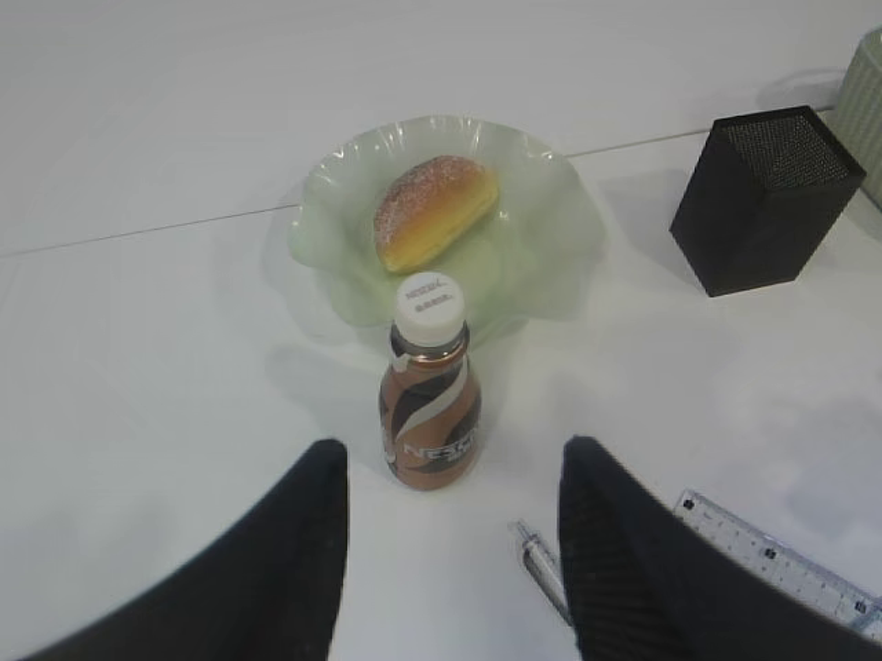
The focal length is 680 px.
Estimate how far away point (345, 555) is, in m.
0.117
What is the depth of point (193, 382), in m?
0.459
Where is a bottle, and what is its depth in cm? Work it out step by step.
Position in the image: (430, 393)
Edge pixels: (382, 380), (476, 380)
Size in pixels = 476 - 382 = 94 px
Physical size ≈ 4.8 cm
Distance = focal length · physical size / size in pixels = 680 · 4.8 / 94 = 34.7 cm
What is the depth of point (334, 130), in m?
0.613
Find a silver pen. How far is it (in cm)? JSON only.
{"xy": [540, 563], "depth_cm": 38.4}
